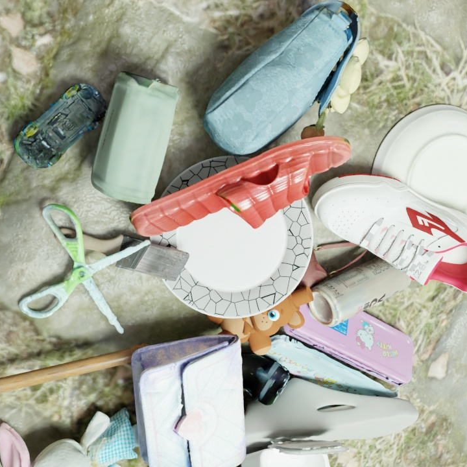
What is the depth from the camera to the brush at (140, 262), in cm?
67.8
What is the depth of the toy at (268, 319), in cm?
72.3
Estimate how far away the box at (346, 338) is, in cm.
81.0
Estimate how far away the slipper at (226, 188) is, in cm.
63.7
